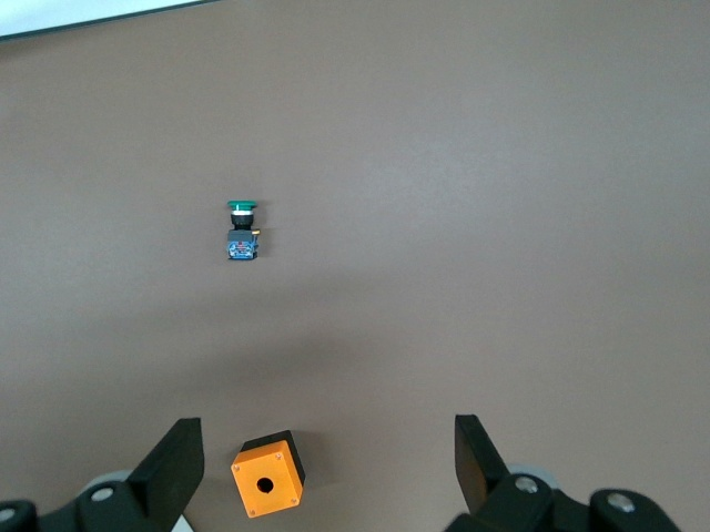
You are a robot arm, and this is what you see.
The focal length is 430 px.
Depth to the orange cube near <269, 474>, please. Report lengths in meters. 0.570 m
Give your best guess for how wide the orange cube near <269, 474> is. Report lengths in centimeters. 8.8 cm
